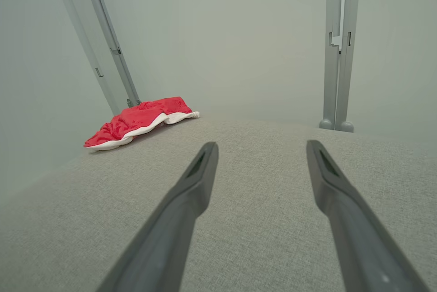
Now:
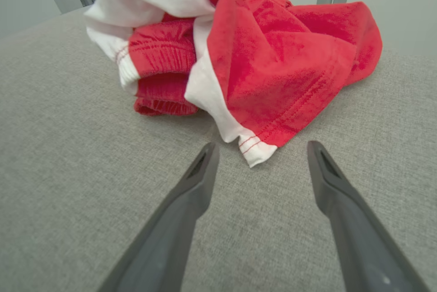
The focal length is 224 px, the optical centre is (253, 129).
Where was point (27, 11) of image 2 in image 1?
[90, 120]
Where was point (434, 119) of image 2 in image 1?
[429, 214]
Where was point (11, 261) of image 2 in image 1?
out of view
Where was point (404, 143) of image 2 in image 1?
[408, 238]
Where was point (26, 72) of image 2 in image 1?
[116, 187]
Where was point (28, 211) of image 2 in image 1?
out of view
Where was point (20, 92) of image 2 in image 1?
[115, 205]
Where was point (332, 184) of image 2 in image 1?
on the gripper
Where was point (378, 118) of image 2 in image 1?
[386, 217]
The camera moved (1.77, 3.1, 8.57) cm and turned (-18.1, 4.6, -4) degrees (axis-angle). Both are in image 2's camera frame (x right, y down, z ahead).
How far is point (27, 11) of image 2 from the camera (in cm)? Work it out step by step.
Match in image 1: (90, 120)
Lens distortion: too large to triangulate
Depth by eye ≈ 63.6 cm
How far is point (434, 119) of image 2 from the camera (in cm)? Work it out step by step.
Match in image 1: (429, 214)
Lens distortion: too large to triangulate
Depth by eye ≈ 17.0 cm
